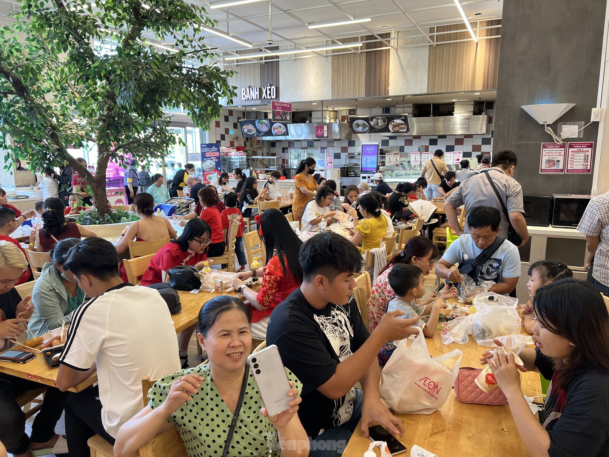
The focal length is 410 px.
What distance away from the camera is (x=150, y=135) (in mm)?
5429

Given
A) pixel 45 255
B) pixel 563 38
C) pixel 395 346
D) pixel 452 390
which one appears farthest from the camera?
pixel 563 38

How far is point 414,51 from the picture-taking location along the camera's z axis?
10540 millimetres

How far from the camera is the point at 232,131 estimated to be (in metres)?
14.8

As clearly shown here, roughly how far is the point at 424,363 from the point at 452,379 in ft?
0.37

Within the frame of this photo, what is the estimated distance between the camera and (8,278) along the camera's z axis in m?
2.27

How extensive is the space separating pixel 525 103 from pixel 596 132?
0.75m

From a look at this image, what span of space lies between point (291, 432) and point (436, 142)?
11.6 m

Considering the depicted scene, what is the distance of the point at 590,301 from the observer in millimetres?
1219

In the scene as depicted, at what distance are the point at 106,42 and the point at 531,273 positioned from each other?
5.72m

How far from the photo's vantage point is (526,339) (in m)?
2.01

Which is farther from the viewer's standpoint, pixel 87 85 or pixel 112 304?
pixel 87 85

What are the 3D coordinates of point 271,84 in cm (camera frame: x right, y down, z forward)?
(-104, -445, 1270)

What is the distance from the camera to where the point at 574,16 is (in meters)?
4.25

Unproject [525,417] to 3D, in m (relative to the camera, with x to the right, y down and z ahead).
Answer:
(0.67, 0.57, 1.25)

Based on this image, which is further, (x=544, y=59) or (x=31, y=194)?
(x=31, y=194)

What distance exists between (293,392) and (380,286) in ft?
4.51

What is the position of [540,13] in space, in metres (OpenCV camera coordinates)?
(2.50, -2.28, 4.35)

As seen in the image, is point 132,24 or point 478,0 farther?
point 478,0

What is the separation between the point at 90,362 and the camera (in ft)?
5.44

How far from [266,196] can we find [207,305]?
7272 millimetres

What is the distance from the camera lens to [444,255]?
314 centimetres

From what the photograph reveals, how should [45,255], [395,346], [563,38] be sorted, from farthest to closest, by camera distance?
[563,38], [45,255], [395,346]
